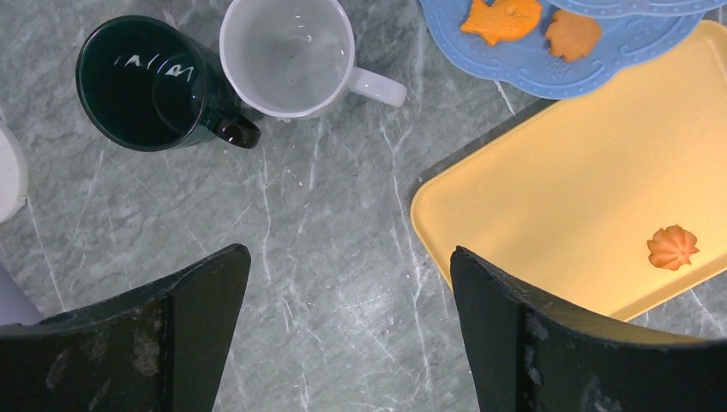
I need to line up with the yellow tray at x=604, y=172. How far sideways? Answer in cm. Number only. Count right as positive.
22.8
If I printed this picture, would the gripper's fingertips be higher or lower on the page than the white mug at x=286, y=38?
Lower
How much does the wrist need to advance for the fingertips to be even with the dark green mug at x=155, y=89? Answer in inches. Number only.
7.8
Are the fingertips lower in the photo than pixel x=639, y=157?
Yep
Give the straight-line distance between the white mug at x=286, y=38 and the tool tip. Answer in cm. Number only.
23.0
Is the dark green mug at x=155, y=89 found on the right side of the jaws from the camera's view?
Nope
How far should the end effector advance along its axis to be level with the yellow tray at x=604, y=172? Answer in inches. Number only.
6.4
